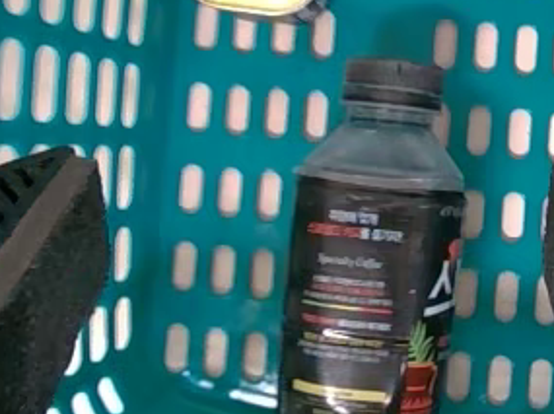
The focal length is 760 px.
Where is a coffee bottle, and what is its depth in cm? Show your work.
Position in the image: (372, 310)
Edges: (288, 274), (453, 289)
Span in the image = √((453 - 288)² + (289 - 274)²) = 166 px
Physical span ≈ 6.0 cm
Distance from the camera = focal length × physical span / span in the image = 760 × 6.0 / 166 = 27.5 cm
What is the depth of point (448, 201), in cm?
27.5
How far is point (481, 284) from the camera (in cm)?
33.8
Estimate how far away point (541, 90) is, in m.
0.340
